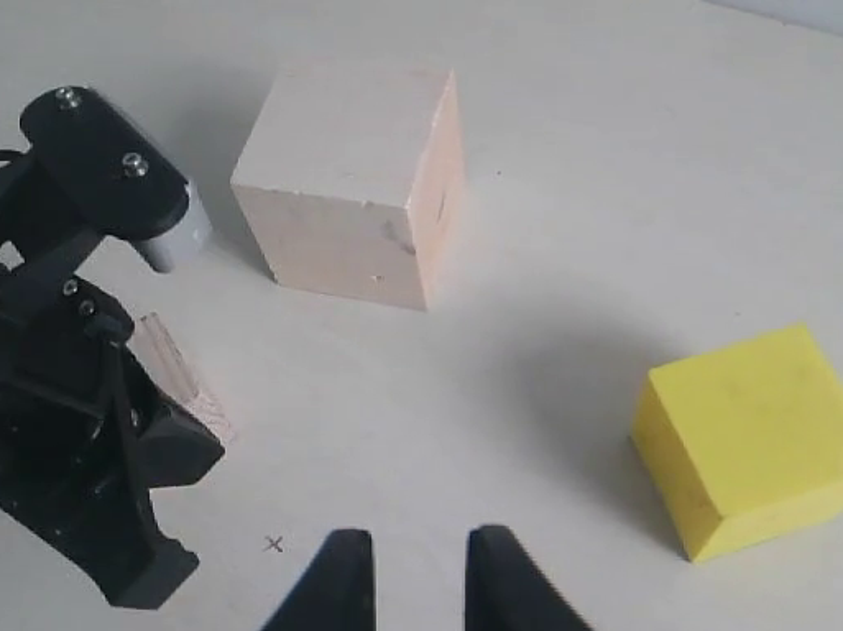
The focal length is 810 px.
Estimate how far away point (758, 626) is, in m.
0.314
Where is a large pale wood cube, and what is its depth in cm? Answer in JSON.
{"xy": [349, 176], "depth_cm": 33.8}
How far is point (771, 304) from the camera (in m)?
0.377
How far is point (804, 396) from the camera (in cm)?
28.9
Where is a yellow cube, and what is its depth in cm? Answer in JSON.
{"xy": [750, 434], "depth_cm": 28.5}
